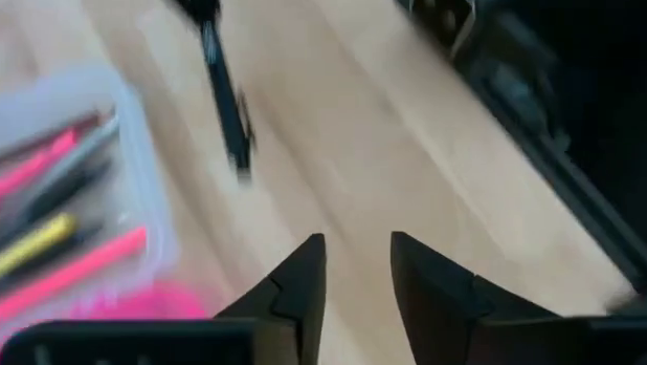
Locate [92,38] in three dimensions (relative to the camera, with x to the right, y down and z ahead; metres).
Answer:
(-0.168, -0.105, 0.245)

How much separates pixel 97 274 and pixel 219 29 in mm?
175

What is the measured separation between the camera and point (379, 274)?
18.6 cm

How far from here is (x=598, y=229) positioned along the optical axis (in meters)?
0.181

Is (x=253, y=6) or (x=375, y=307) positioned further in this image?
(x=253, y=6)

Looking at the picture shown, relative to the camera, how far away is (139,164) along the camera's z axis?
0.701 feet

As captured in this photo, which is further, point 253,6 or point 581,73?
point 253,6

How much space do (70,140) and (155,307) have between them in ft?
0.425

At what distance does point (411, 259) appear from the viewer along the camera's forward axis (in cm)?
8.5

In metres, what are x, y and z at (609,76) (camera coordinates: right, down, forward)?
(0.171, -0.063, 0.199)

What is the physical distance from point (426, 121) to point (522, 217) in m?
0.076

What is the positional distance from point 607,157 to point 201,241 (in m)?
0.239

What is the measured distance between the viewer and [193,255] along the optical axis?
0.198 metres

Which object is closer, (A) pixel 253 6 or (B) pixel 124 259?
(B) pixel 124 259

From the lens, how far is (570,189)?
0.187 metres

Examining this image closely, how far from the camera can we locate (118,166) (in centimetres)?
21.4

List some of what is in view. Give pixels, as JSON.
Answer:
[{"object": "pen", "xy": [224, 91]}]

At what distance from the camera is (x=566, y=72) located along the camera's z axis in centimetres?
20.1
